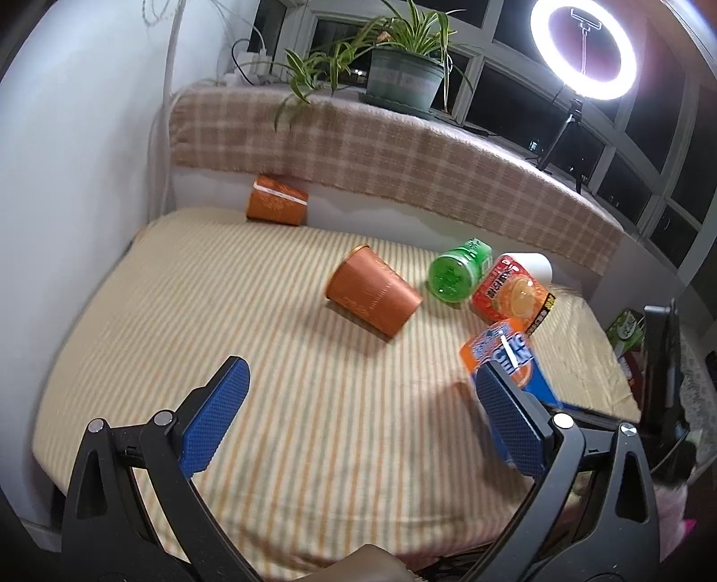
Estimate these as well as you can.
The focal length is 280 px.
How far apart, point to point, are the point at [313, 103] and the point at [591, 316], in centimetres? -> around 63.4 cm
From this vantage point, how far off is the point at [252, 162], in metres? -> around 0.366 m
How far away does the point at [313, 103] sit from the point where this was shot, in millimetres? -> around 313 mm
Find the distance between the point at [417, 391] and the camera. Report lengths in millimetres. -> around 242 mm
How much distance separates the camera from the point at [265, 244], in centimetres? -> around 35.2 cm
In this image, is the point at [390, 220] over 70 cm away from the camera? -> no
